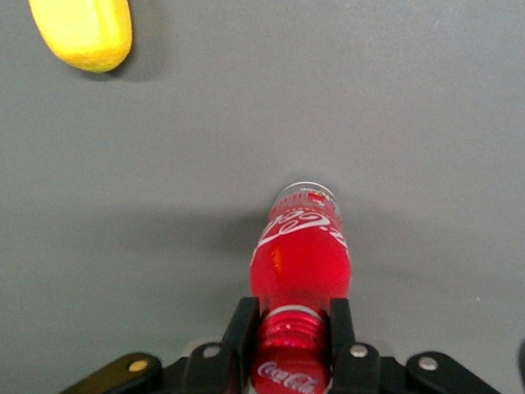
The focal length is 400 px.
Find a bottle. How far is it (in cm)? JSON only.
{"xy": [301, 261], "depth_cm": 17.2}
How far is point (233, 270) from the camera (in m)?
0.323
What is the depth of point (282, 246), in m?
0.181
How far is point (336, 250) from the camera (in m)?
0.186
